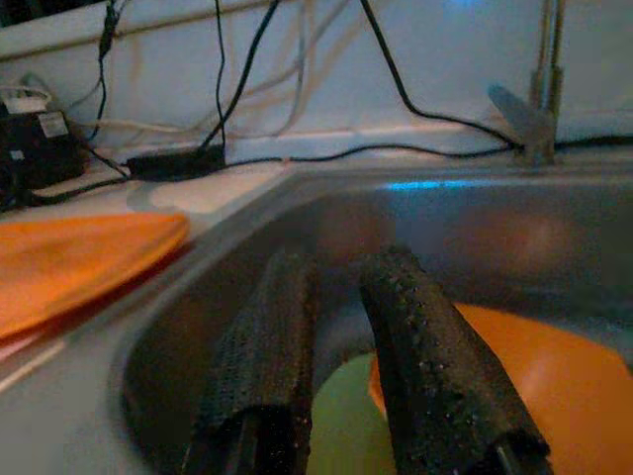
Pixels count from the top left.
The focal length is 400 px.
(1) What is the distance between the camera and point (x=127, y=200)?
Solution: Somewhere near 48.4 cm.
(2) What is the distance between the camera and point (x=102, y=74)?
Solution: Somewhere near 60.7 cm.
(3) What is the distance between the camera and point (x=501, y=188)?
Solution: Somewhere near 39.1 cm.
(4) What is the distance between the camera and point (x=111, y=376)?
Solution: Somewhere near 18.1 cm.
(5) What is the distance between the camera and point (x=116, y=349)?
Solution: Somewhere near 19.8 cm.
